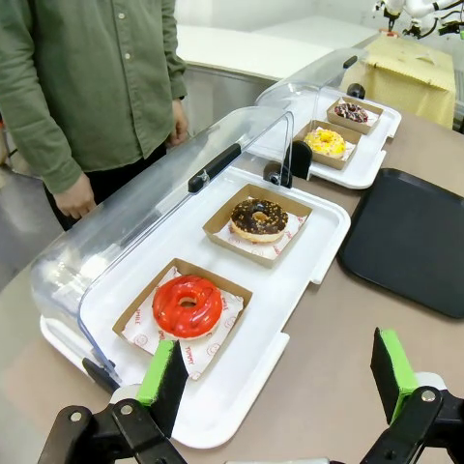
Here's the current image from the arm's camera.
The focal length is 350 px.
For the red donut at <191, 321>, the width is 8.9 centimeters.
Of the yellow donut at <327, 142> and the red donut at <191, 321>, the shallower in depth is the red donut.
